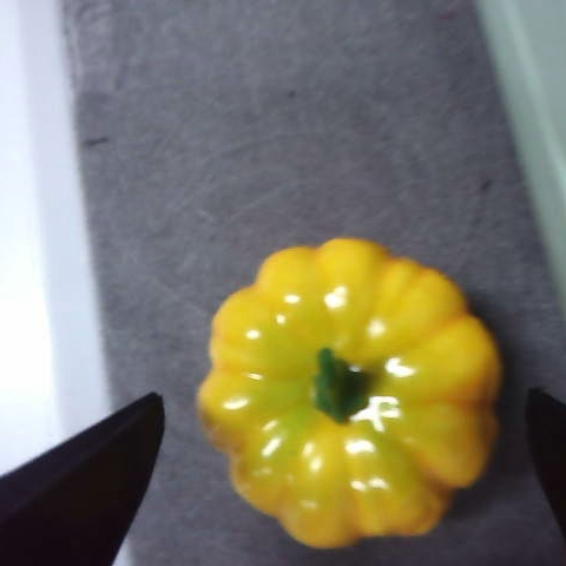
From the end effector fingertips to the glossy yellow-orange pumpkin it is 0.4 centimeters.
